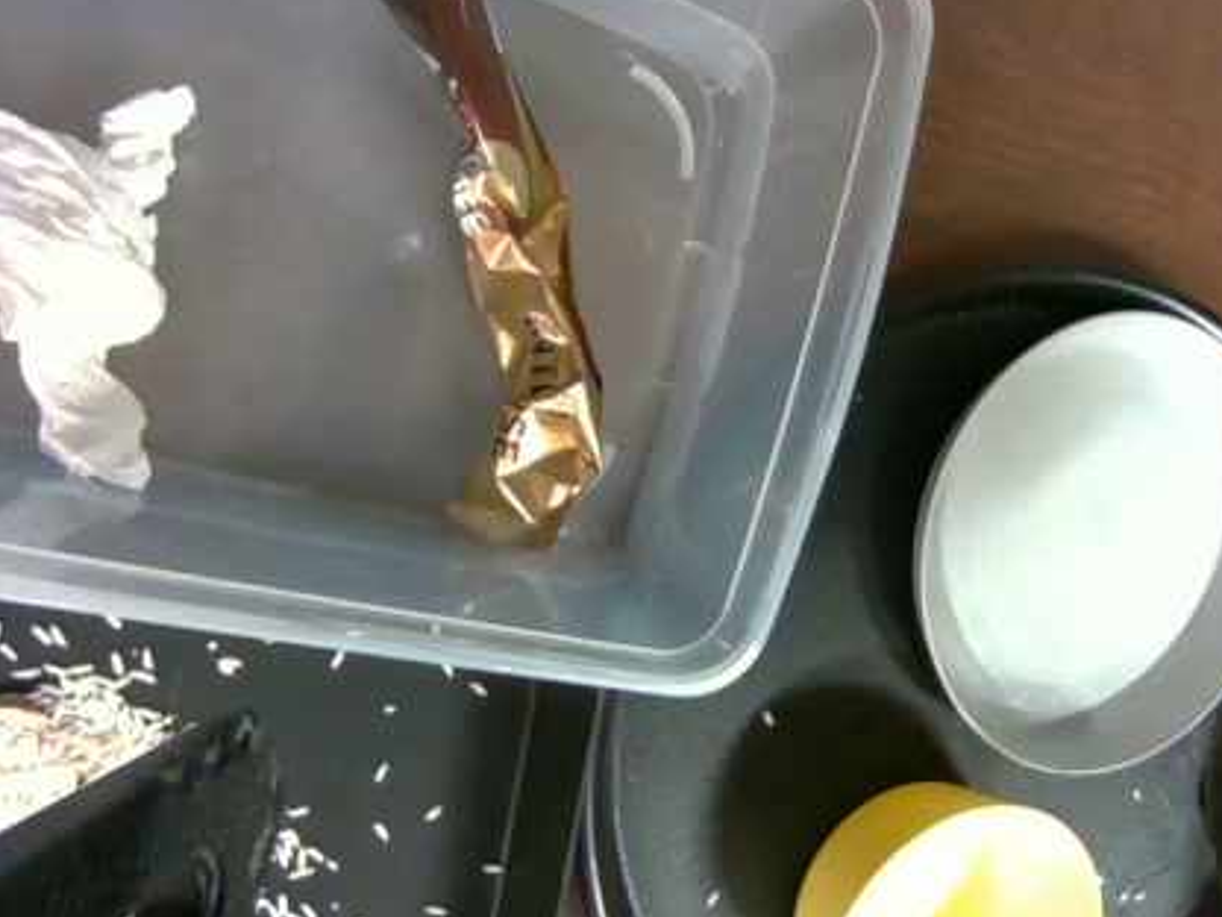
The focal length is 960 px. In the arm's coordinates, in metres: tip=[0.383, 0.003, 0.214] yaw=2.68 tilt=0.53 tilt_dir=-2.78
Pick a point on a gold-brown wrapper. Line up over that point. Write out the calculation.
Gold-brown wrapper: at (541, 465)
Spot straight below the gripper: (493, 484)
Error right in the image ≈ 0.013 m
Error up in the image ≈ 0.005 m
Image right, in the arm's axes = (cos(yaw), sin(yaw)) = (cos(2.68), sin(2.68)) = (-0.895, 0.445)
Image up, in the arm's axes = (-sin(yaw), cos(yaw)) = (-0.445, -0.895)
Move = error right × image right + error up × image up = 0.013 × (-0.895, 0.445) + 0.005 × (-0.445, -0.895) = (-0.014, 0.001) m
Goal = tip + move = (0.383, 0.003) + (-0.014, 0.001) = (0.369, 0.004) m
Length of the move = √((-0.014)² + 0.001²) = 0.014 m
Lined up already (within 0.02 m)? 0.014 < 0.02, so yes
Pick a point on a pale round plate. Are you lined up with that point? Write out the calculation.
Pale round plate: at (1103, 533)
Spot straight below the gripper: (493, 484)
Error right in the image ≈ 0.250 m
Error up in the image ≈ -0.036 m
Image right, in the arm's axes = (cos(yaw), sin(yaw)) = (cos(2.68), sin(2.68)) = (-0.895, 0.445)
Image up, in the arm's axes = (-sin(yaw), cos(yaw)) = (-0.445, -0.895)
Move = error right × image right + error up × image up = 0.250 × (-0.895, 0.445) + (-0.036) × (-0.445, -0.895) = (-0.208, 0.143) m
Goal = tip + move = (0.383, 0.003) + (-0.208, 0.143) = (0.175, 0.146) m
Length of the move = √((-0.208)² + 0.143²) = 0.252 m
Lined up (within 0.02 m)? 0.252 ≥ 0.02, so no
